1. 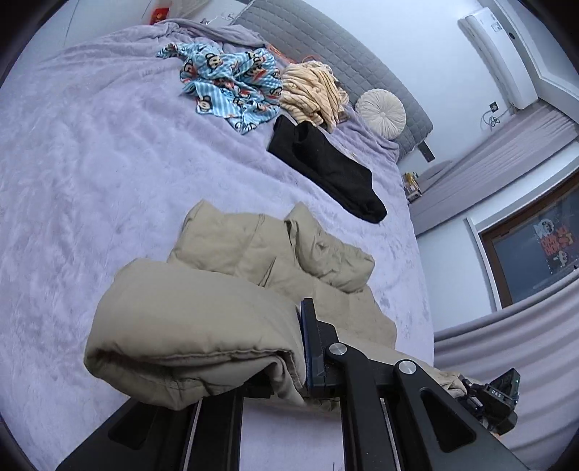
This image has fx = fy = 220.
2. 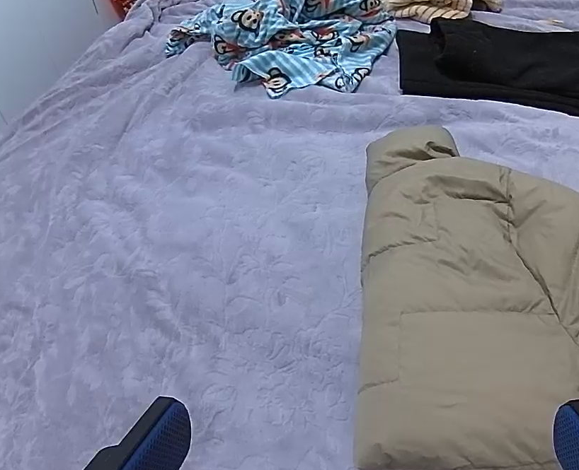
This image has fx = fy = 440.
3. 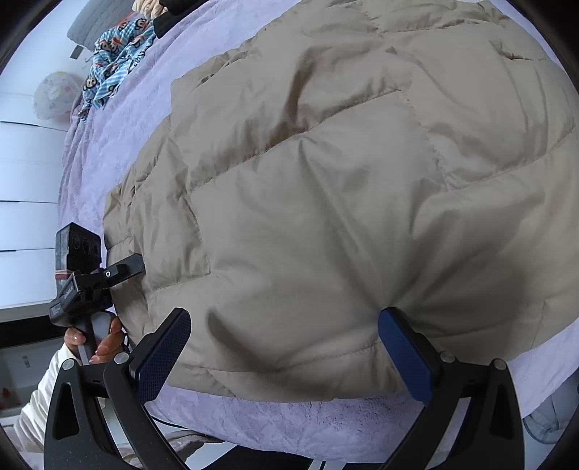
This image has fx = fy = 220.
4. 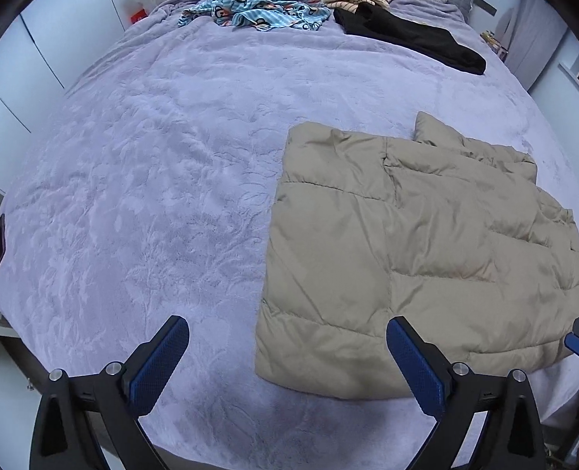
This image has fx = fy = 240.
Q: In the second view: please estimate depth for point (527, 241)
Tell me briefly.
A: Roughly 33.7 centimeters.
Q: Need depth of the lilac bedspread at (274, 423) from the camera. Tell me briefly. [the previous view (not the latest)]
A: 15.5 centimeters from the camera.
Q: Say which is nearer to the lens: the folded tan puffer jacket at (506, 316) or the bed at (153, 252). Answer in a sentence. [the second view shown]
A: That's the folded tan puffer jacket.
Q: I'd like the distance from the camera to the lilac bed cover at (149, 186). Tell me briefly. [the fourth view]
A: Estimated at 29.6 centimeters.
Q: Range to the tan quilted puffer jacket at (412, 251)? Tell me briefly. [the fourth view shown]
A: Looks like 20.2 centimeters.
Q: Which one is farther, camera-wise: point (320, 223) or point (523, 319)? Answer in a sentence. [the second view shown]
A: Point (320, 223) is more distant.
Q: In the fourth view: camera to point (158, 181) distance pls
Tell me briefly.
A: Looks like 30.0 centimeters.
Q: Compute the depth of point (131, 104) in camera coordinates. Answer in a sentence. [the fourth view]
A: It's roughly 37.6 centimeters from the lens.
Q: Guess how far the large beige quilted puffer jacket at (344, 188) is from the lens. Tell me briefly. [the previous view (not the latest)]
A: Estimated at 9.2 centimeters.
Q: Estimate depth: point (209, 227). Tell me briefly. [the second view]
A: Approximately 58.0 centimeters.
